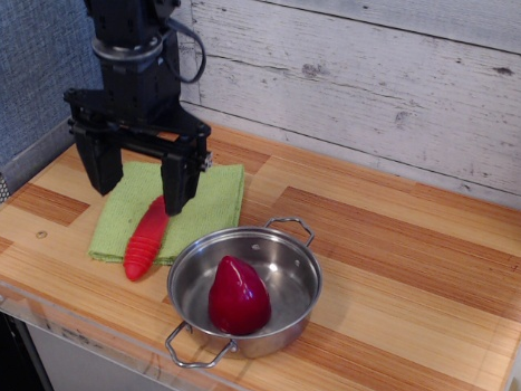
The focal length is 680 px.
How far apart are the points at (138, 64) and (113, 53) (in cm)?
1.5
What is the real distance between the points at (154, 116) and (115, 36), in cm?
5.5
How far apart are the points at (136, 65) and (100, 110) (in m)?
0.049
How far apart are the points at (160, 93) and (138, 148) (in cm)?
3.9
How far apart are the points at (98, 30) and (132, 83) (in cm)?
3.3
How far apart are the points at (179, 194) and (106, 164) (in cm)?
6.3
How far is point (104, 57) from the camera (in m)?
0.380
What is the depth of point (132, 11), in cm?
36.6
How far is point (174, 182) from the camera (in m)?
0.427
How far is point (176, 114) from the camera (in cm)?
42.0
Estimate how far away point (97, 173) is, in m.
0.452
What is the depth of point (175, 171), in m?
0.420
